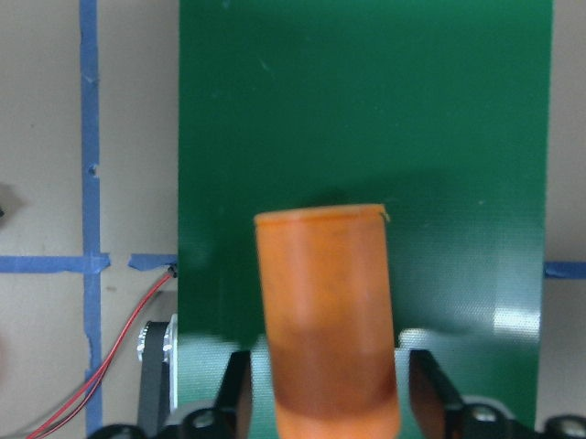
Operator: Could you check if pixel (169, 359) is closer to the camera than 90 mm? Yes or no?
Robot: No
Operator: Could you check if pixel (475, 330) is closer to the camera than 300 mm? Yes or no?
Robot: Yes
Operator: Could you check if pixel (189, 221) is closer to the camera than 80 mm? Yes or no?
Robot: No
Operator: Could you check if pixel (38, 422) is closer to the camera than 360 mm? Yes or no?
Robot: Yes
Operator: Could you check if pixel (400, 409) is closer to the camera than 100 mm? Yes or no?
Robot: No
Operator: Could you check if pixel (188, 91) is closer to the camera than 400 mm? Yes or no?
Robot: Yes
